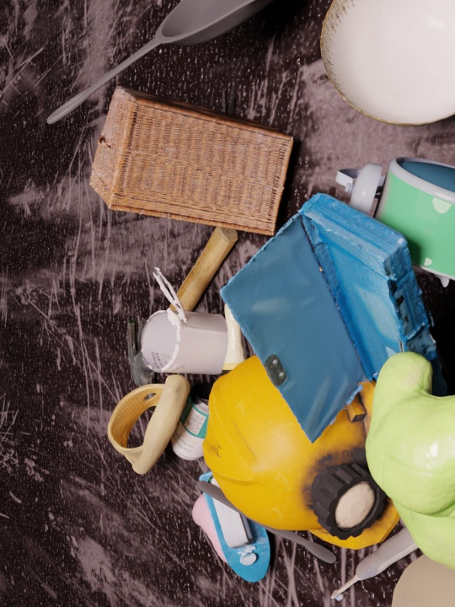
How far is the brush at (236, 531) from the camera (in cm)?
87.4
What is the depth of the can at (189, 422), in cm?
98.4
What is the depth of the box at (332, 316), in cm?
59.7
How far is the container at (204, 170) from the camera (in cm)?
83.8
